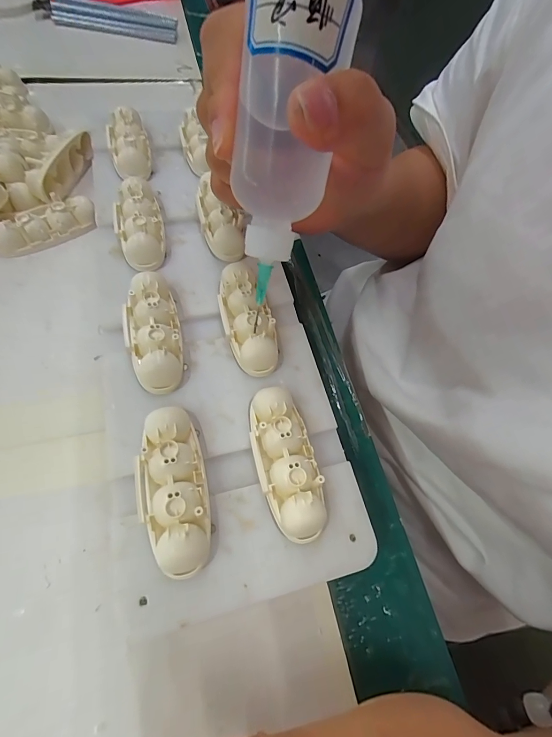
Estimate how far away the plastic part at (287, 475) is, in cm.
14.5
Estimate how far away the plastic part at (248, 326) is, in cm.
17.5
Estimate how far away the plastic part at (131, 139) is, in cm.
22.6
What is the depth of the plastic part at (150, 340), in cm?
16.8
